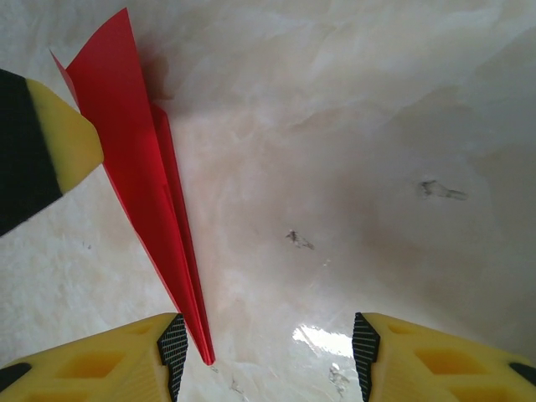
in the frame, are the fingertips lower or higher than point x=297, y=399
Higher.
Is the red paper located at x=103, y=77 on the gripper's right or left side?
Left.
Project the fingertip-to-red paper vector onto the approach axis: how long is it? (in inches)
4.9 inches.
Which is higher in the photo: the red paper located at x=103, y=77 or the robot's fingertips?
The red paper located at x=103, y=77.
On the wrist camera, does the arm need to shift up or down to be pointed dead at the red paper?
Up.
